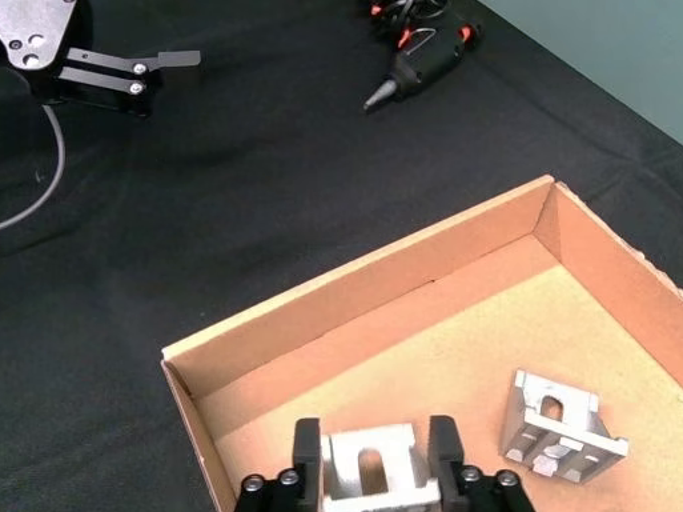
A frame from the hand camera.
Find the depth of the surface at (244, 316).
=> 218 millimetres
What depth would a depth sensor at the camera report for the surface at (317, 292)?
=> 229 millimetres
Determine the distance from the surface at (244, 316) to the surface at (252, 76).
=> 227 millimetres
